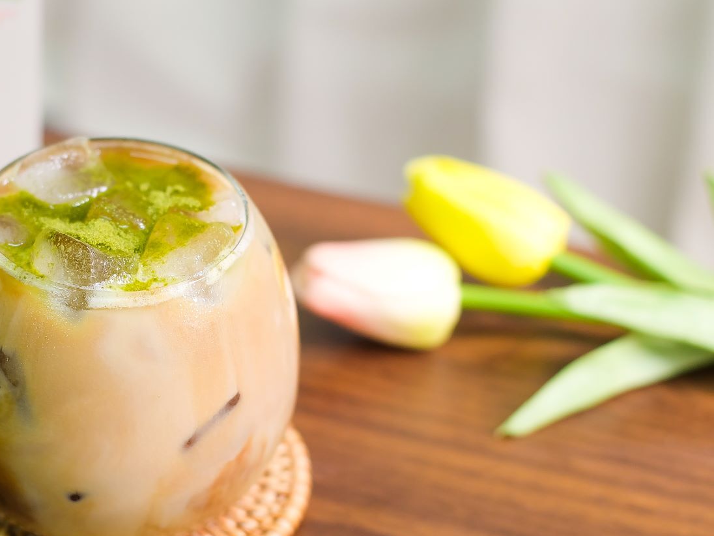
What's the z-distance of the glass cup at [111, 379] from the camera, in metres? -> 0.407 metres.
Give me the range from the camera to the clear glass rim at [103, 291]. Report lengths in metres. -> 0.406 metres.
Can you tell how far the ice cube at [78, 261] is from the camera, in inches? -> 16.1 inches.
